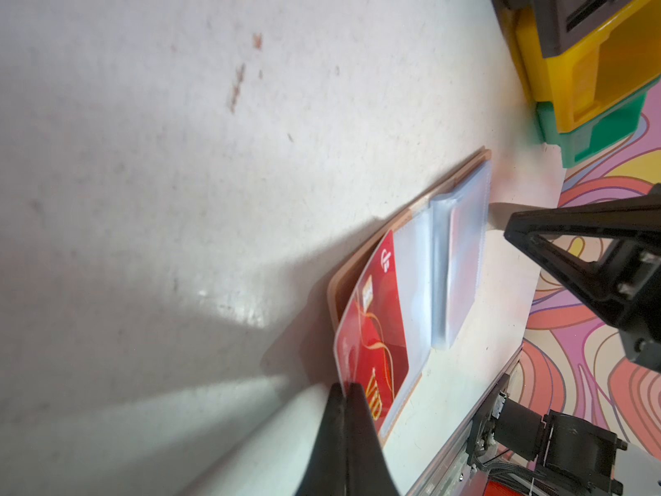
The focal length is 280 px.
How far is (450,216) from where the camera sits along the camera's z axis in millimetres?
131

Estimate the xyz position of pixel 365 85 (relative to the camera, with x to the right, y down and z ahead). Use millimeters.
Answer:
(12, -49, 88)

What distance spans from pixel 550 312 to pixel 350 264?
0.75 meters

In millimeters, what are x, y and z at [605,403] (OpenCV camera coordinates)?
(580, 306, 558)

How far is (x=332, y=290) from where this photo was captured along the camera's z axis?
0.10 metres

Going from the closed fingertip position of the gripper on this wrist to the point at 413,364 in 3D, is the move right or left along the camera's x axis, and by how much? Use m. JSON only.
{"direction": "right", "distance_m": 0.042}

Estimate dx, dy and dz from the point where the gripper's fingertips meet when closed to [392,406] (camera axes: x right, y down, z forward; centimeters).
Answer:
(2.7, 2.3, 4.1)

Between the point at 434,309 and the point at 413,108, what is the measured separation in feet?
0.33

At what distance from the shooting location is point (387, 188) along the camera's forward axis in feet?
0.35

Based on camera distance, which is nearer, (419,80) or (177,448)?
(177,448)

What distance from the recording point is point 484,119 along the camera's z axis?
169 millimetres

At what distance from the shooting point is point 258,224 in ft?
0.24

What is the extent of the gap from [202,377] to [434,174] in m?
0.12

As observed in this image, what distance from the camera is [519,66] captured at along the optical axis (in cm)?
19.8

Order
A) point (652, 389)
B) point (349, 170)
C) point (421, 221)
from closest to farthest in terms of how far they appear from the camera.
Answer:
1. point (349, 170)
2. point (421, 221)
3. point (652, 389)

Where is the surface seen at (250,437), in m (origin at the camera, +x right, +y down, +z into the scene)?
(-0.025, 0.055, 0.088)

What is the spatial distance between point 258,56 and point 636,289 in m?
0.21

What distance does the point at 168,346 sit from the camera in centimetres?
6.4

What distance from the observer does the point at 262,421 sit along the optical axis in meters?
0.09

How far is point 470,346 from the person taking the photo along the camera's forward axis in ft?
0.89

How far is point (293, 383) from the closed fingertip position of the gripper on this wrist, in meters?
0.02

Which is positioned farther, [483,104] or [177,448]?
[483,104]

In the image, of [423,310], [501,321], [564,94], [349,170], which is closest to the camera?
[349,170]

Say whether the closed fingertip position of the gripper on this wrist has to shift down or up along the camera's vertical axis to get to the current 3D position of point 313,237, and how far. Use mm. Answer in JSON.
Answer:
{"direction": "up", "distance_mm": 53}

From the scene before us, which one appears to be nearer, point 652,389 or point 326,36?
point 326,36

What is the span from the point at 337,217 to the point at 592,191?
772 mm
